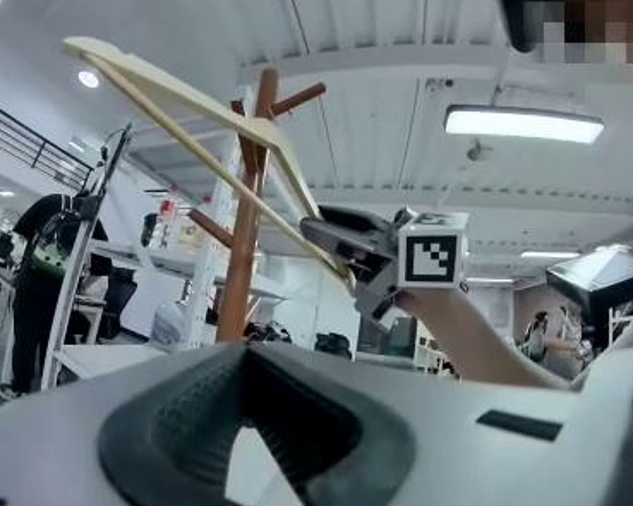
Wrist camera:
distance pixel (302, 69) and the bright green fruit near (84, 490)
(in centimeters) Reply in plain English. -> I'd need a view that shows the bright green fruit, and this one doesn't.
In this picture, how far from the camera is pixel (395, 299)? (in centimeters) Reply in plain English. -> The estimated depth of pixel (395, 299) from the camera is 34.2 cm.
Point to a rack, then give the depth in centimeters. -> (244, 249), 30.2 cm
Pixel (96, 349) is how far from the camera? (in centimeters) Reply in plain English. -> By my estimate, pixel (96, 349) is 78.7 cm from the camera.
